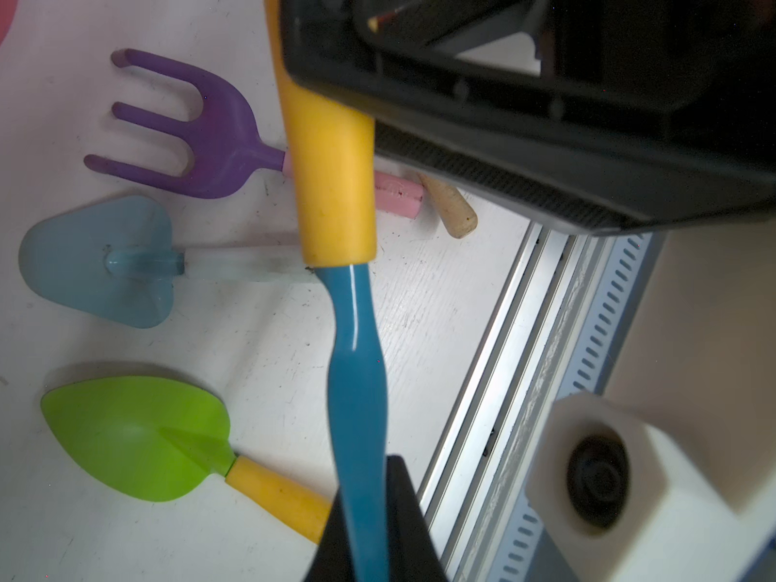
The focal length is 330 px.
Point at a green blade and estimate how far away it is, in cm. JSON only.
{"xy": [142, 429], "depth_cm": 21.1}
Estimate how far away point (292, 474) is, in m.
0.240
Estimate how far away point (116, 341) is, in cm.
21.0
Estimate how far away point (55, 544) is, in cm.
20.1
